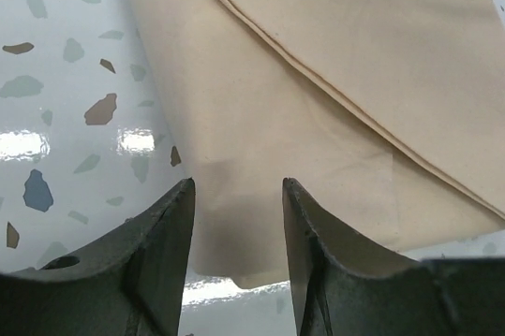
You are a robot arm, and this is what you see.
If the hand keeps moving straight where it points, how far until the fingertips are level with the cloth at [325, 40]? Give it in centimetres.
It's 9.3 cm.
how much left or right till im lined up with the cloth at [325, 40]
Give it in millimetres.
Roughly 46 mm to the right.
